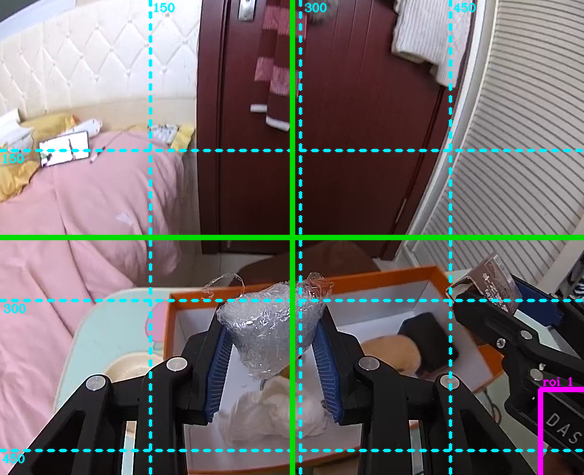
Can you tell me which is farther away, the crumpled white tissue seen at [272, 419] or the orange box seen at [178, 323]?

the orange box

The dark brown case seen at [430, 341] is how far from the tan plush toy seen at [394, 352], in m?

0.048 metres

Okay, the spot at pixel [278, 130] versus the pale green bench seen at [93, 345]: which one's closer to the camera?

the pale green bench seen at [93, 345]

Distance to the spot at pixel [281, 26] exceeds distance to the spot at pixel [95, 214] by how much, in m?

0.126 metres

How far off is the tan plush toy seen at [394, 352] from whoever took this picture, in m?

0.194 metres

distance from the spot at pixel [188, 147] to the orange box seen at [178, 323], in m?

0.645 metres

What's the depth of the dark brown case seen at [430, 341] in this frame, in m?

0.214 metres

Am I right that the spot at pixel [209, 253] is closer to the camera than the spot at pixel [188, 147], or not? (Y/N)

N

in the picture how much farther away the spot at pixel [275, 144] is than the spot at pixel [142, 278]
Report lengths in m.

0.402 metres

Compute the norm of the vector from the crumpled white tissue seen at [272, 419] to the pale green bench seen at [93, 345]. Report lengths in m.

0.179 metres

